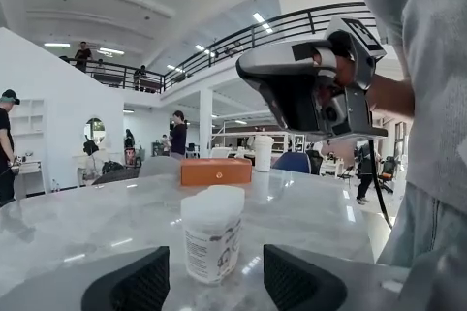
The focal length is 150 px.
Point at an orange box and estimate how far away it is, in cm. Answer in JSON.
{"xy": [207, 171], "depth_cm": 46.5}
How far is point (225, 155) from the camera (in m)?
2.377
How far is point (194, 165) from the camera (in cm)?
45.1
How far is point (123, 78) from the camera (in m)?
4.008
